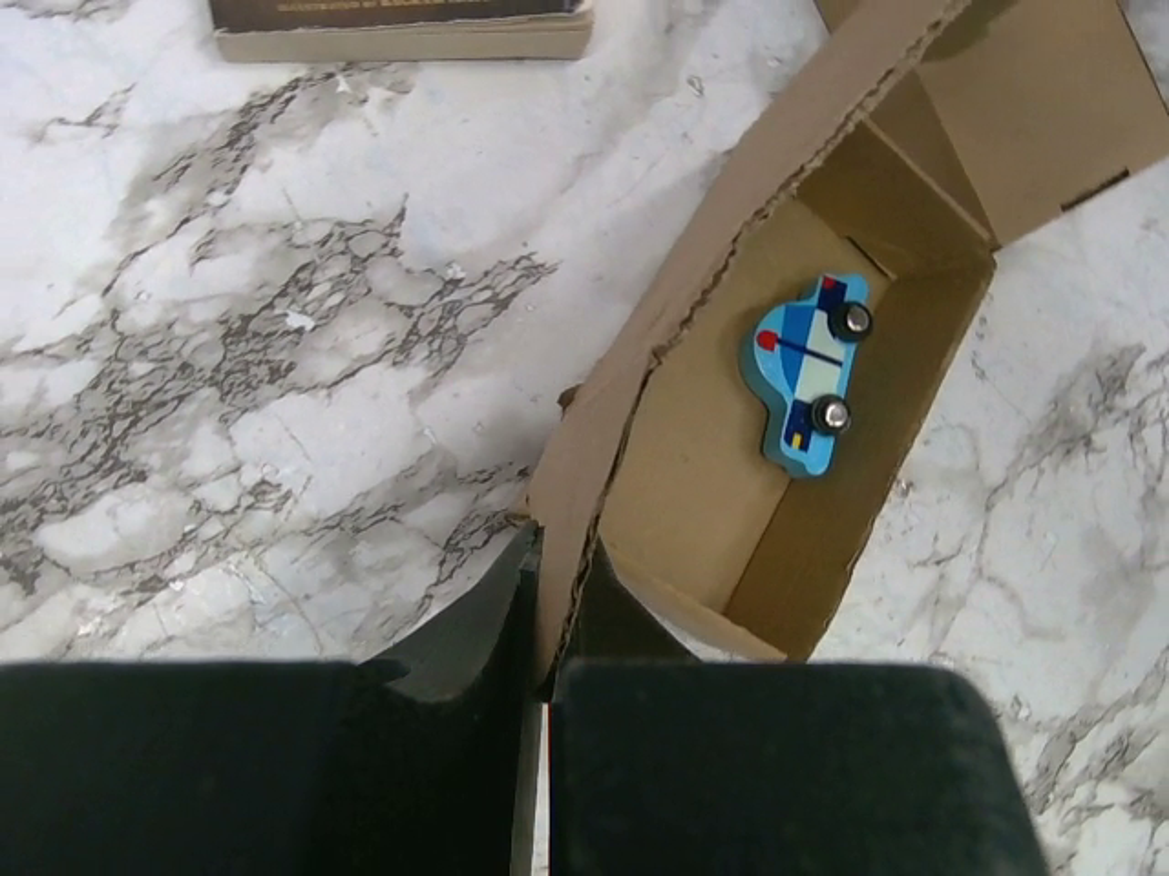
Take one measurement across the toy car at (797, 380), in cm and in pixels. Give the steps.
Actual size ≈ 7.4 cm
Endpoints: (779, 463), (820, 278)
Apparent size = sqrt((820 - 779)^2 + (463 - 278)^2) = 189 px
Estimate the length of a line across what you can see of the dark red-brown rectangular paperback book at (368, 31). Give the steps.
Actual size ≈ 12.6 cm
Endpoints: (216, 31), (590, 31)
Apparent size = 590 - 216 = 374 px
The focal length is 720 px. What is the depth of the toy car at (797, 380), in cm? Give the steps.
Depth = focal length * actual size / apparent size = 720 * 7.4 / 189 = 28.2 cm
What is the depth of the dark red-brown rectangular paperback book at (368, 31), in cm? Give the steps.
Depth = focal length * actual size / apparent size = 720 * 12.6 / 374 = 24.3 cm
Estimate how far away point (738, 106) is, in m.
0.298
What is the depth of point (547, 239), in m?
0.266
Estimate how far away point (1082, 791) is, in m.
0.317
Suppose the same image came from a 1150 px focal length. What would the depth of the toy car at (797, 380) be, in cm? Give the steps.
Depth = focal length * actual size / apparent size = 1150 * 7.4 / 189 = 45.0 cm
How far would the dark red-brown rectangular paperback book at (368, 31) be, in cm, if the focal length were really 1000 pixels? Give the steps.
Depth = focal length * actual size / apparent size = 1000 * 12.6 / 374 = 33.7 cm
